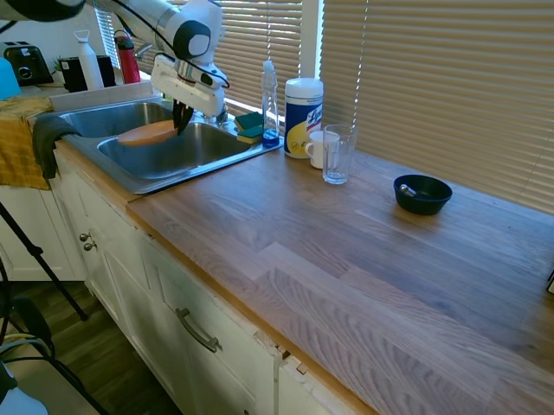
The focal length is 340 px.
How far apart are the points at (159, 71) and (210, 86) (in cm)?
15.1
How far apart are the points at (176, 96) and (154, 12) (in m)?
0.222
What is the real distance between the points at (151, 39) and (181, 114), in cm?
22.0
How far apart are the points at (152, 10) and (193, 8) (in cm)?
8.1
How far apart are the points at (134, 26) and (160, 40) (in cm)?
6.7
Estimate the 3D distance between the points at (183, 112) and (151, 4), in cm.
26.7
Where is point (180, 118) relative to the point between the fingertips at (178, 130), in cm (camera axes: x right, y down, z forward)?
1.5, -2.7, -3.5
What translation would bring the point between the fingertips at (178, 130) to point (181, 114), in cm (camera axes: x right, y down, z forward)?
1.9, -3.5, -4.1
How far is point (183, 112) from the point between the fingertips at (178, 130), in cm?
6.5
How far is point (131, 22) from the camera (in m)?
0.706
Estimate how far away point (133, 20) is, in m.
0.702
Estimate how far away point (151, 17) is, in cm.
68.9
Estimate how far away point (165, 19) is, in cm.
68.2
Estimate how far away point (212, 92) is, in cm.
83.5
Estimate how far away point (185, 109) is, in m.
0.899
